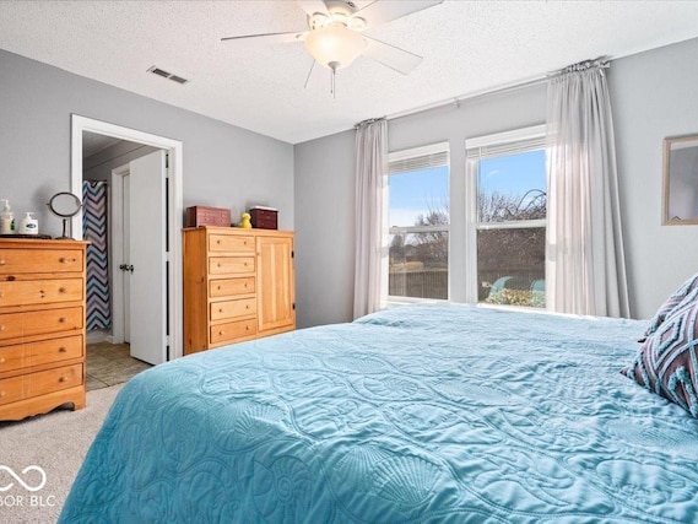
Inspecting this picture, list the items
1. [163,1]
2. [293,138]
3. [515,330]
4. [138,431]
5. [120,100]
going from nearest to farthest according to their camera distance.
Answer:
[138,431] < [515,330] < [163,1] < [120,100] < [293,138]

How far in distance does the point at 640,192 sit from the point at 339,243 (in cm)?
287

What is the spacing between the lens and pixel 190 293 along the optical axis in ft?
11.7

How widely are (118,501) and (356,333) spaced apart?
92cm

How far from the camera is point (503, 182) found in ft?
11.0

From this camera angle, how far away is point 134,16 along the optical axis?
2.23 meters

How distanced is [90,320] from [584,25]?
19.1 feet

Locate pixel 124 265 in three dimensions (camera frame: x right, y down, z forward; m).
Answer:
(-2.67, 0.04, 4.38)

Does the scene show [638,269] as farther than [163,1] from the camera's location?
Yes

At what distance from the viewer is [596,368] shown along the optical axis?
1.07 metres

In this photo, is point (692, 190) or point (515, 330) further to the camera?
point (692, 190)

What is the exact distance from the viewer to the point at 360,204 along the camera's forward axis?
4.06m

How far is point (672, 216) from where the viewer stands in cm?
250

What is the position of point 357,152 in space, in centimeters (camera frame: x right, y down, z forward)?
(10, -123, 410)

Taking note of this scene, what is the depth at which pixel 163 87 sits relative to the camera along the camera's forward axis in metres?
3.20

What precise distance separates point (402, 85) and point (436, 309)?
207 cm

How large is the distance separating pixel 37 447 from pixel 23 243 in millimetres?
1236

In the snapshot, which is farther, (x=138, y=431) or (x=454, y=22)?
(x=454, y=22)

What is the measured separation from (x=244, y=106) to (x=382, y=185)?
1.58 m

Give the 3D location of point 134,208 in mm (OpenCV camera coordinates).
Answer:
(-2323, -586, 3983)

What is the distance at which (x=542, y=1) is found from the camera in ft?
6.87

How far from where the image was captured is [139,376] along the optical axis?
43.7 inches

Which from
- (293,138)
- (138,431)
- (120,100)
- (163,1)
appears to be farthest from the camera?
(293,138)
